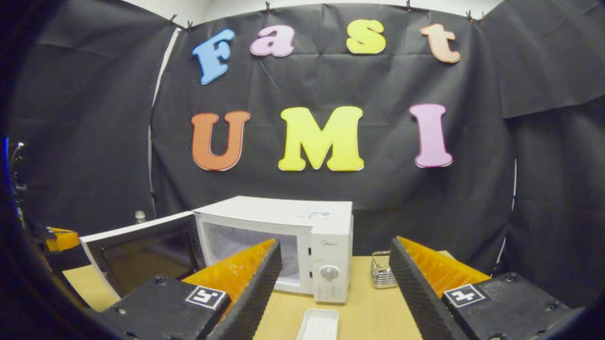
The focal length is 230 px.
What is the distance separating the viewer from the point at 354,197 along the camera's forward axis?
86.1 centimetres

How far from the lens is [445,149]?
0.765 m

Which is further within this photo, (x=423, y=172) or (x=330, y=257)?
(x=423, y=172)

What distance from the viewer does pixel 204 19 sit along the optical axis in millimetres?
1095

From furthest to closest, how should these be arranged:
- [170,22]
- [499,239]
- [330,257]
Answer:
1. [170,22]
2. [499,239]
3. [330,257]

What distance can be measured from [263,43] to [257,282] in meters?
1.173

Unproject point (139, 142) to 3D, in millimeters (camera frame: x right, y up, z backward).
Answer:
(-813, 132, -863)

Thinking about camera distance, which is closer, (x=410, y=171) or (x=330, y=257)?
(x=330, y=257)

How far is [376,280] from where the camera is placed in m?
0.531

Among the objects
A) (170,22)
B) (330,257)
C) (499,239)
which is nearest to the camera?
(330,257)

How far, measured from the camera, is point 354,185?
86.2 centimetres

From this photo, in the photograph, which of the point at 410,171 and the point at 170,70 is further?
the point at 170,70

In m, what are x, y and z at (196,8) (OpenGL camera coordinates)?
(-0.844, 1.301, -1.039)

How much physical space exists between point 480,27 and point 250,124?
143.4 cm

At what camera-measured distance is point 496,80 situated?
677 millimetres

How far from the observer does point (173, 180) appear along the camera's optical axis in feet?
2.981

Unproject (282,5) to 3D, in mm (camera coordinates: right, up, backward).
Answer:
(-159, 1125, -976)

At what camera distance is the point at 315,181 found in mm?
896

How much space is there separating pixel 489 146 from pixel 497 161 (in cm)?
9.0

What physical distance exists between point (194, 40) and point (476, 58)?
5.052ft

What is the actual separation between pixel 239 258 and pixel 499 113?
45.72 inches

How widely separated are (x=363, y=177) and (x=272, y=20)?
106.2 centimetres

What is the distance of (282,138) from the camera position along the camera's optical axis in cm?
93.7
